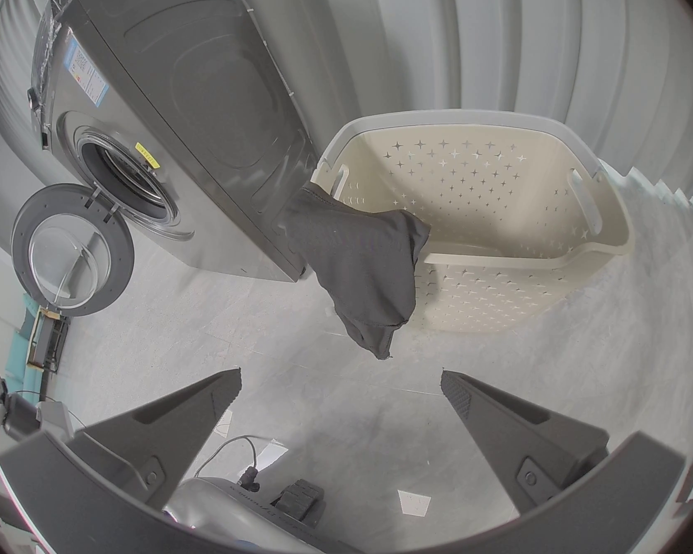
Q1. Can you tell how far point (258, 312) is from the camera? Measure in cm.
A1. 62.5 cm

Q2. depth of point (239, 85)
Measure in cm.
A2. 30.3 cm

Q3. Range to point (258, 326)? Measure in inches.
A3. 23.8 in

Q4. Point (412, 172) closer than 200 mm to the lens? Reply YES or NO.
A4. NO

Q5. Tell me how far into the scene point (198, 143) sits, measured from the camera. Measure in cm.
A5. 26.4 cm

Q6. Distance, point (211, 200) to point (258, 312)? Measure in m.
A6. 0.390 m

